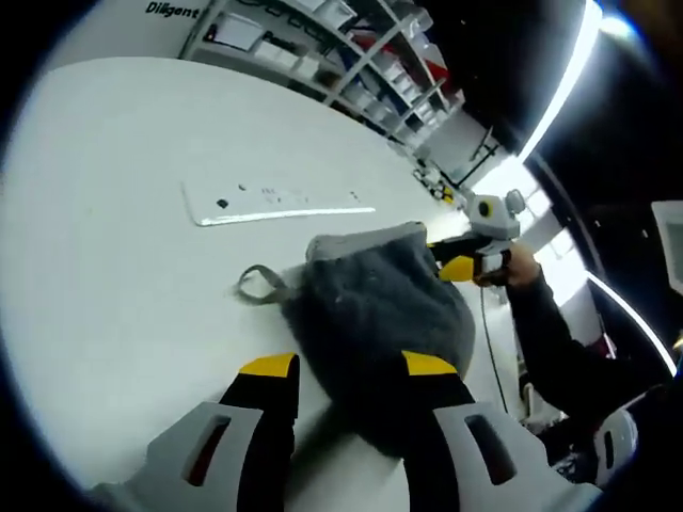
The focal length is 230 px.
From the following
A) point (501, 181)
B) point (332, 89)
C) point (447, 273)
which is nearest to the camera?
point (447, 273)

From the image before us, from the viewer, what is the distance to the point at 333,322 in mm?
127

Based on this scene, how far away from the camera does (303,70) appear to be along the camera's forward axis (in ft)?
5.575

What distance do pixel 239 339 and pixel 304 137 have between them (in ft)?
1.312

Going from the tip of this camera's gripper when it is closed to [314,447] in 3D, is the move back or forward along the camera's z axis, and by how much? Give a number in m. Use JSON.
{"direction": "back", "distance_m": 0.023}

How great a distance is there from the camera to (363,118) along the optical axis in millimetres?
3160

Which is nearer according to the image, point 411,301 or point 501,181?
point 411,301

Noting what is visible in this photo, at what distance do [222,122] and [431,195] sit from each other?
0.930 metres

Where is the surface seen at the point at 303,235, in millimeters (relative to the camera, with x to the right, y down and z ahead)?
(-42, -20, 221)

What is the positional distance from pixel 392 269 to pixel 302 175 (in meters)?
0.201

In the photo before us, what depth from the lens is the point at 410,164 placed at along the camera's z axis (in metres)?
1.215

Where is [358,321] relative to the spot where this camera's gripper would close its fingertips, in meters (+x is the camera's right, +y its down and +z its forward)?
(0.009, -0.013, -0.001)

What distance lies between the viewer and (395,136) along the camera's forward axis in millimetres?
3594

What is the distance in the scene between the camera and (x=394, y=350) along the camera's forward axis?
121 millimetres

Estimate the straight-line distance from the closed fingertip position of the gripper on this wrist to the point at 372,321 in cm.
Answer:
2.2

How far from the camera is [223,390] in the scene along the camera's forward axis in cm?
9.5

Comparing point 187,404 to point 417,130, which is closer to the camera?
point 187,404

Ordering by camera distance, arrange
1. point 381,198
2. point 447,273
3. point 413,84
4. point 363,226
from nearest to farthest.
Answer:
1. point 447,273
2. point 363,226
3. point 381,198
4. point 413,84

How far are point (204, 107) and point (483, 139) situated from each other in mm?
2050

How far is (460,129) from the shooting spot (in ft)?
15.193

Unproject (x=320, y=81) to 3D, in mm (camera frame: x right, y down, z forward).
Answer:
(-316, -2185, 2226)

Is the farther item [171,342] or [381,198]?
[381,198]

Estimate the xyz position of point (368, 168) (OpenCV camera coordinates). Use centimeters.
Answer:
(5.7, -21.8, 53.8)

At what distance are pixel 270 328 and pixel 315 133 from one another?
1.464 ft

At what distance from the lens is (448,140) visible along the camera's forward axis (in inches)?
190.81

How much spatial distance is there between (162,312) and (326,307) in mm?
100

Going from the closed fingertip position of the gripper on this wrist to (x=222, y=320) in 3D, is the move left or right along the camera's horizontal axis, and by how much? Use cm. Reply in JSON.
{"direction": "left", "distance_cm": 7.4}
